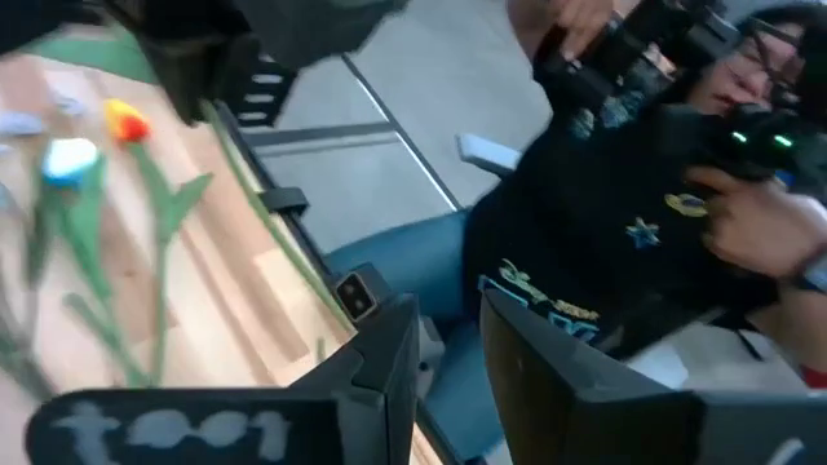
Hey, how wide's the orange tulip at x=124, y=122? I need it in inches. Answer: 1.3
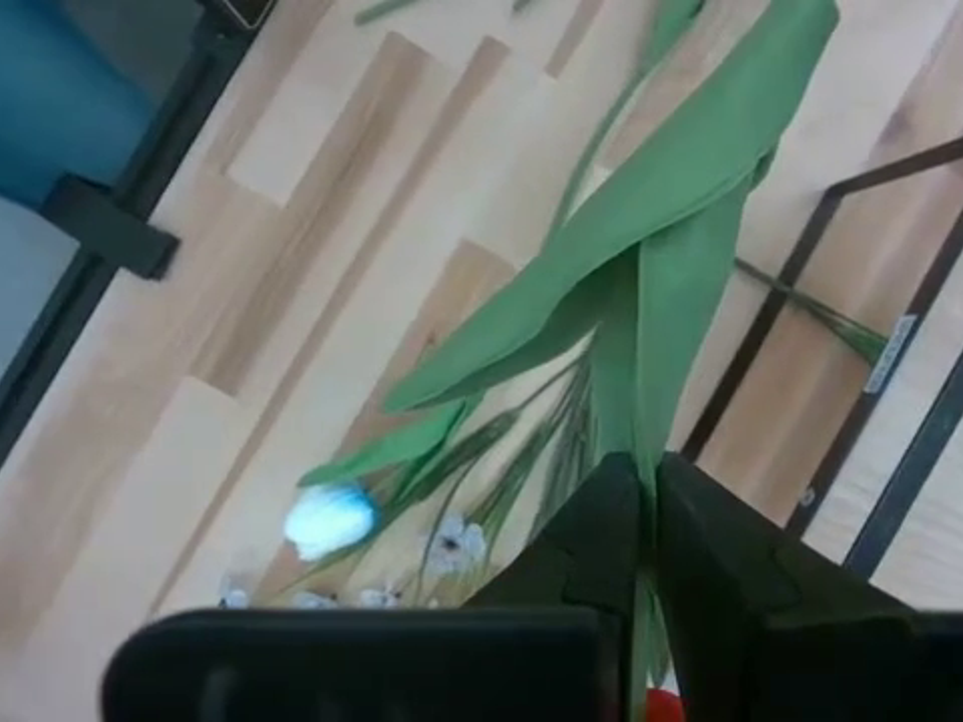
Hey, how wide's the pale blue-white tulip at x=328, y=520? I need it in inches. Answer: 1.8
